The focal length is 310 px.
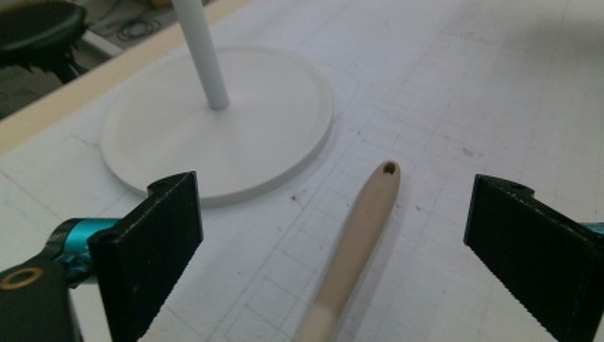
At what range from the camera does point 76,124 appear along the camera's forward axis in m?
0.29

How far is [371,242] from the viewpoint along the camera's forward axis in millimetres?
191

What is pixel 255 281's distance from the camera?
0.628 ft

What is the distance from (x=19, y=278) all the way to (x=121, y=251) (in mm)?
16

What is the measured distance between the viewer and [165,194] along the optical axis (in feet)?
0.26

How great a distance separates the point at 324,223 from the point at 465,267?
9.3 cm

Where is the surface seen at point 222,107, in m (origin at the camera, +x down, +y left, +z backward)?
(-0.057, 0.072, -0.280)

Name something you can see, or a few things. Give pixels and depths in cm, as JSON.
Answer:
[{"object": "white gridded mat", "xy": [457, 107], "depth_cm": 28.6}]

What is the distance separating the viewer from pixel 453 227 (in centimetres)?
20.9

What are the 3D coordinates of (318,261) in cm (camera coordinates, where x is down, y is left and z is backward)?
(5.8, -1.0, -19.8)

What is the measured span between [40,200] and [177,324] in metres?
0.16

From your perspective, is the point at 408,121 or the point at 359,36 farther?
the point at 359,36

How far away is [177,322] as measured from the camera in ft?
0.58

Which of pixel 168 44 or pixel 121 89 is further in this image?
pixel 168 44

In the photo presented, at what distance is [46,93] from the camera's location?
1.44 m

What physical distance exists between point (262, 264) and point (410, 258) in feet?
0.31

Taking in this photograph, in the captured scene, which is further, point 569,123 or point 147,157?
point 569,123

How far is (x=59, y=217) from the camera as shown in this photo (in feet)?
0.74
